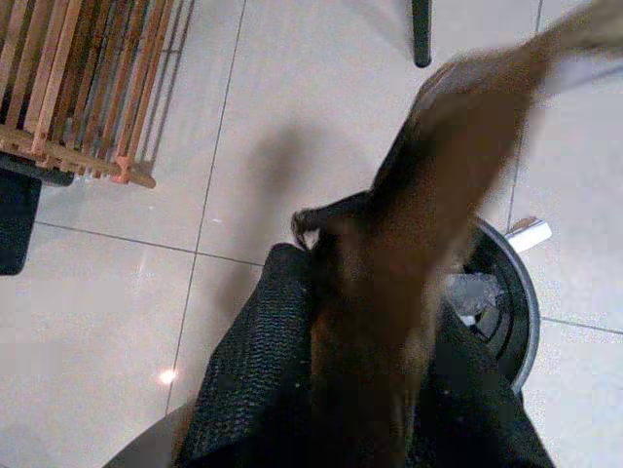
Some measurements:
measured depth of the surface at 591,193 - 62.2 centimeters.
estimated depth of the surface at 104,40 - 83.1 centimeters.
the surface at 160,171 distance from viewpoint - 83.4 centimeters.
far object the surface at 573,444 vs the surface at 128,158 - The surface at 128,158.
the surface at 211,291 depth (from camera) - 77.8 centimeters.
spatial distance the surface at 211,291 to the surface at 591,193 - 68.4 centimeters.
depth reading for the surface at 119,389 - 81.3 centimeters.
